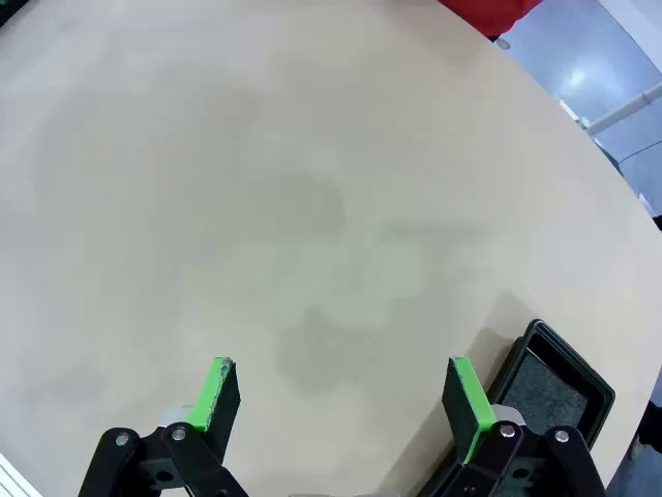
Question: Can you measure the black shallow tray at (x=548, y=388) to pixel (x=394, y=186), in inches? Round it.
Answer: The black shallow tray at (x=548, y=388) and pixel (x=394, y=186) are 8 inches apart.

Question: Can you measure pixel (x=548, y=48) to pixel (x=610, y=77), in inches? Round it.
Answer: Pixel (x=548, y=48) and pixel (x=610, y=77) are 21 inches apart.

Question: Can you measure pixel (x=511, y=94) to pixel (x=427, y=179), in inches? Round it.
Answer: Pixel (x=511, y=94) and pixel (x=427, y=179) are 6 inches apart.

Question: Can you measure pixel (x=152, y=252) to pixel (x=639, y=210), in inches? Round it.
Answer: Pixel (x=152, y=252) and pixel (x=639, y=210) are 20 inches apart.

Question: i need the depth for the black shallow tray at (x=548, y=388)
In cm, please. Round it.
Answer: The range from the camera to the black shallow tray at (x=548, y=388) is 26 centimetres.

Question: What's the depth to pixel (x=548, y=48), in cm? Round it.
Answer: Pixel (x=548, y=48) has a depth from the camera of 150 centimetres.

